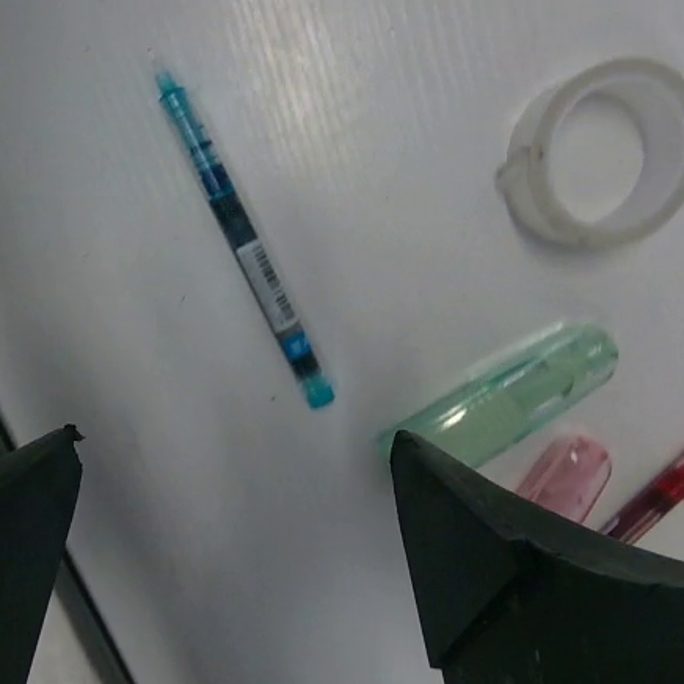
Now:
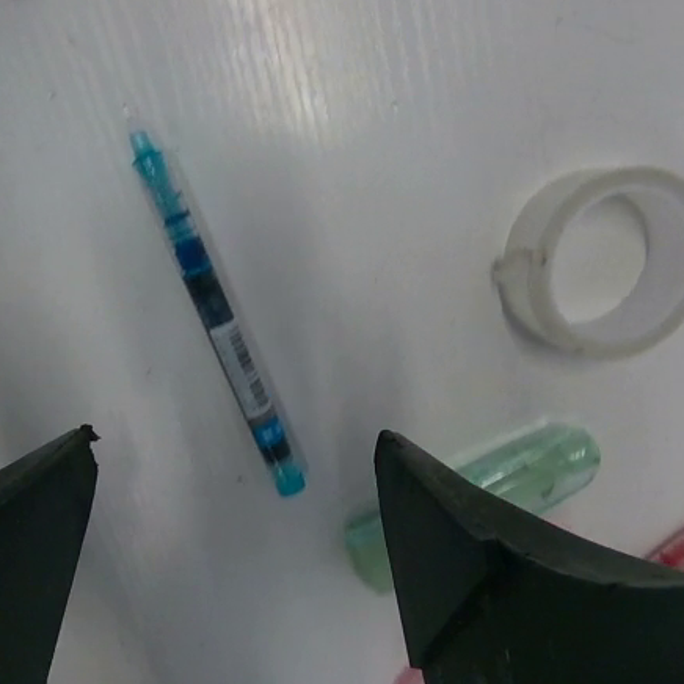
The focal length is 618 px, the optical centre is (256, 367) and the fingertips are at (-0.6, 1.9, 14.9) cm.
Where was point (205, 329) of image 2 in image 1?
[232, 249]
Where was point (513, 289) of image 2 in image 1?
[516, 191]
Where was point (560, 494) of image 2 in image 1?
[581, 392]
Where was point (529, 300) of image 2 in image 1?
[533, 199]
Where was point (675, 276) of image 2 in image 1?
[671, 162]
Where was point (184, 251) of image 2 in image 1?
[208, 177]
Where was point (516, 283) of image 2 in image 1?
[518, 182]
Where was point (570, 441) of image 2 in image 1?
[586, 338]
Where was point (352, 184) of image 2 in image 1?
[358, 106]
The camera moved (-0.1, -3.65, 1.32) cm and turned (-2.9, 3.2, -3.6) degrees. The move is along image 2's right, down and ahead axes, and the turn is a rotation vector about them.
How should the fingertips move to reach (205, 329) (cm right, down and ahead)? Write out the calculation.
Same point in image 1: (232, 249)
Lens distortion: small
Without the rotation = (232, 249) rotated by (2.9, -3.2, 3.6) degrees = (205, 213)
Disparity in y = 213 − 329 = -116 px
Pixels from centre = 213 − 367 = -154 px
Depth = (focal length × move down − pixels from centre × move ahead) / disparity = (618 × (-3.65) − (-154) × 1.32) / (-116) = (-2255.7 − (-203.28)) / (-116) = -2052.42 / (-116) = 17.7 cm
Right of the camera = (x − centre x) × depth / focal length = (205 − 256) × 17.7 / 618 = -1.5 cm
Down from the camera = (y − centre y) × depth / focal length = (329 − 367) × 17.7 / 618 = -1.1 cm
Offset = (right, down, depth) − fingertips = (-1.5, -1.1, 17.7) − (-0.6, 1.9, 14.9) = (-0.9, -3.0, 2.8) cm
Between the fingers? no
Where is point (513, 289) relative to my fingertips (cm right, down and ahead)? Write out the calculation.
Same point in image 1: (516, 191)
Lens distortion: small
Without the rotation = (516, 191) rotated by (2.9, -3.2, 3.6) degrees = (491, 177)
Disparity in y = 177 − 289 = -112 px
Pixels from centre = 177 − 367 = -190 px
Depth = (focal length × move down − pixels from centre × move ahead) / disparity = (618 × (-3.65) − (-190) × 1.32) / (-112) = (-2255.7 − (-250.8)) / (-112) = -2004.9 / (-112) = 17.9 cm
Right of the camera = (x − centre x) × depth / focal length = (513 − 256) × 17.9 / 618 = 7.4 cm
Down from the camera = (y − centre y) × depth / focal length = (289 − 367) × 17.9 / 618 = -2.3 cm
Offset = (right, down, depth) − fingertips = (7.4, -2.3, 17.9) − (-0.6, 1.9, 14.9) = (8.0, -4.2, 3.0) cm
Between the fingers? no
